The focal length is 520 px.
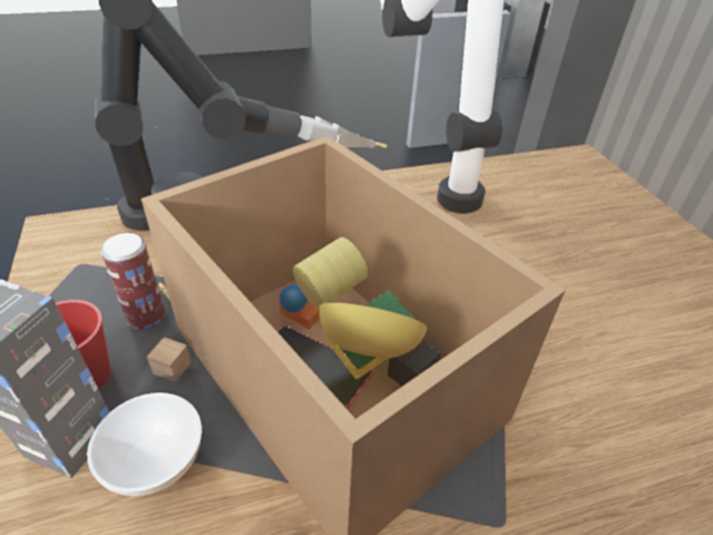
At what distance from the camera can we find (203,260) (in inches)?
20.05

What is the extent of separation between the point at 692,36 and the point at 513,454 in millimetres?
795

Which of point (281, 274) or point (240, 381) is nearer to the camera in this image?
point (240, 381)

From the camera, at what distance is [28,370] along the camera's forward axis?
470 mm

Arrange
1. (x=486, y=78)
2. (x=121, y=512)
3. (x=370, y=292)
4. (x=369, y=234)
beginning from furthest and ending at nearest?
(x=486, y=78)
(x=370, y=292)
(x=369, y=234)
(x=121, y=512)

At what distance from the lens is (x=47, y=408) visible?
504 millimetres

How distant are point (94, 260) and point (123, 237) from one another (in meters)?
0.21

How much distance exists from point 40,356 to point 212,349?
0.18 metres

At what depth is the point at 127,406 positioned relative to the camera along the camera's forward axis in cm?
58.7

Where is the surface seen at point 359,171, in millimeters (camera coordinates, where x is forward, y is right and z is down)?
(661, 4, -123)

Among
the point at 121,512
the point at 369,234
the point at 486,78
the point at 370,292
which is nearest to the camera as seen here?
the point at 121,512

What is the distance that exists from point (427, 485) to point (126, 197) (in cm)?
66.2

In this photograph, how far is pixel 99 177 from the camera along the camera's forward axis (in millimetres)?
2342

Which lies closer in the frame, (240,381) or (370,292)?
(240,381)

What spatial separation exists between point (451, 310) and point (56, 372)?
16.77 inches

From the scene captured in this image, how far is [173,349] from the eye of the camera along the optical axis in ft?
2.17

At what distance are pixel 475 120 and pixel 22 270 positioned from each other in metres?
0.76

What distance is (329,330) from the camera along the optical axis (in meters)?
0.55

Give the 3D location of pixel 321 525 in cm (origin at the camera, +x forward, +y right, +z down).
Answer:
(53.4, -3.6, 26.5)

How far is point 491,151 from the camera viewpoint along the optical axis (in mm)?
2656

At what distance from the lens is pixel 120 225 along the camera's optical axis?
904 millimetres

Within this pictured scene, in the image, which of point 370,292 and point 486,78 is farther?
point 486,78

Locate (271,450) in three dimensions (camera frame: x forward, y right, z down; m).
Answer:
(0.577, -0.095, 0.203)
